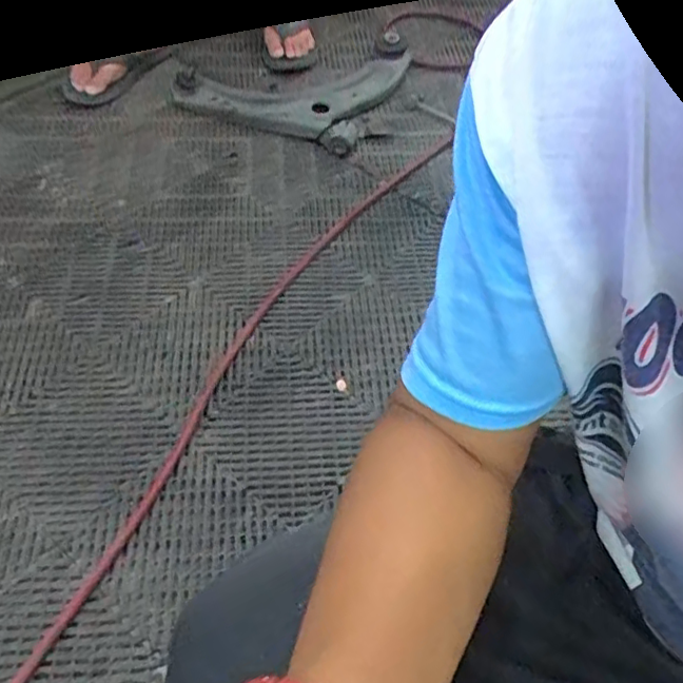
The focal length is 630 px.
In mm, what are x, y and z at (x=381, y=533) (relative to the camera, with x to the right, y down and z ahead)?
(19, 91, 300)

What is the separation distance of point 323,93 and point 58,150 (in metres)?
0.50

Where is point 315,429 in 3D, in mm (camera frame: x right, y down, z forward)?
(-36, 122, 878)

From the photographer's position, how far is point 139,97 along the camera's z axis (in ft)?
3.93

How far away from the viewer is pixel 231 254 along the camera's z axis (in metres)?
1.05

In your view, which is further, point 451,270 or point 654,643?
point 654,643

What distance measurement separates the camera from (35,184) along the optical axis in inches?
45.60

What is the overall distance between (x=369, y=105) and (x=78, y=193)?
1.900 feet

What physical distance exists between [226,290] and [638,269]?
0.81 meters

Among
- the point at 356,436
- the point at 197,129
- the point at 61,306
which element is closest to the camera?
the point at 356,436

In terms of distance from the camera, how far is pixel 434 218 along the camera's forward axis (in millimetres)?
1126

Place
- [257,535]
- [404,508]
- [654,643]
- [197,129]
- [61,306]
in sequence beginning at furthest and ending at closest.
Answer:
[197,129], [61,306], [257,535], [654,643], [404,508]

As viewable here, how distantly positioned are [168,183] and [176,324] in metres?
0.31

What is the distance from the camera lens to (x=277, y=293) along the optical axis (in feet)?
3.29

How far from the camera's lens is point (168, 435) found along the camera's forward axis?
2.826 feet

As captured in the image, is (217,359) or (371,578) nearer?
(371,578)

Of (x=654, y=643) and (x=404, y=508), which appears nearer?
(x=404, y=508)

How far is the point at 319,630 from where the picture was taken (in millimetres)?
264

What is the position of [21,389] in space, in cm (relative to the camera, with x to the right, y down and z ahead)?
(-44.3, 6.6, 88.0)

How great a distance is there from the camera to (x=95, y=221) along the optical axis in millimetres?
1100

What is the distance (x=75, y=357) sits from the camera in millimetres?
912

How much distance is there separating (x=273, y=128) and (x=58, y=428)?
0.69 m

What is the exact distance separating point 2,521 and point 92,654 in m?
0.21
